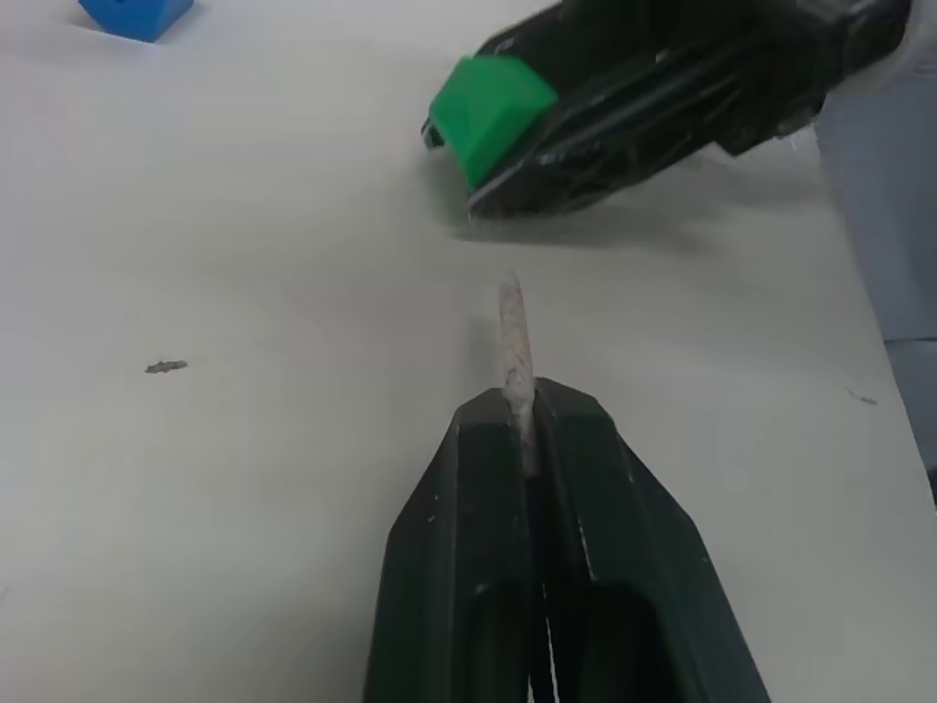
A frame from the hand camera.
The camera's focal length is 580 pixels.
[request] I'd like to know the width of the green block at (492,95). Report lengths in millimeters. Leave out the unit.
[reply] 29
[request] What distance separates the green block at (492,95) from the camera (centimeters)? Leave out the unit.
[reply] 14.0
